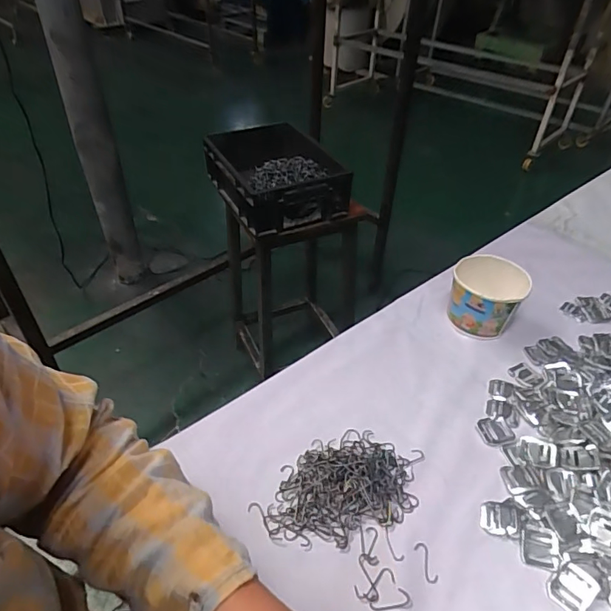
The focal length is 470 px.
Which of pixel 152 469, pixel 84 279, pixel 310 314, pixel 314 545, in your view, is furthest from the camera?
pixel 84 279

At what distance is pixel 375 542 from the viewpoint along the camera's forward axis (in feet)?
1.361

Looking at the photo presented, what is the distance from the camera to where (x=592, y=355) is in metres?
0.577

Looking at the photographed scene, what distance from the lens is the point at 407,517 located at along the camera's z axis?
0.433m

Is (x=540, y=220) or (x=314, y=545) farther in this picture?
(x=540, y=220)

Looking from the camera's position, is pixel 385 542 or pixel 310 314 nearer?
pixel 385 542

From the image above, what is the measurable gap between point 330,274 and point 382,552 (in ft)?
5.352

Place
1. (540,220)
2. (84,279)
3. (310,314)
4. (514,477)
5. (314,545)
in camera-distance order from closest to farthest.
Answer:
(314,545)
(514,477)
(540,220)
(310,314)
(84,279)

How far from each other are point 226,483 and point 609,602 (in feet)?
1.113

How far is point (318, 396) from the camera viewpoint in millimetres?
535

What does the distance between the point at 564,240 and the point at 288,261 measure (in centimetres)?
131.5

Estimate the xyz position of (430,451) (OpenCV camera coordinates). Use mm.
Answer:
(130, 152, 486)

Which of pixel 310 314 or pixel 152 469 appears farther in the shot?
pixel 310 314

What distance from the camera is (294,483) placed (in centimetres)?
45.2

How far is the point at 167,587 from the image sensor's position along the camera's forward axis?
0.260 meters

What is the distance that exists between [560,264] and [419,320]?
271mm

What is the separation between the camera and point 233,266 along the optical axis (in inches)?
58.68

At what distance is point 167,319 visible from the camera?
1625 millimetres

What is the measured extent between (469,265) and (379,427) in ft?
0.812

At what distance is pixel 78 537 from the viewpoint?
29.2cm

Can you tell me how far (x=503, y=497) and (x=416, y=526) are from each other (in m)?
0.092

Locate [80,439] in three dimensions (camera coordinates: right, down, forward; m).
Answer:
(-0.147, 0.087, 0.304)

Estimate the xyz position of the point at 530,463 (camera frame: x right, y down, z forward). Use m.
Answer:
(0.226, 0.159, 0.473)
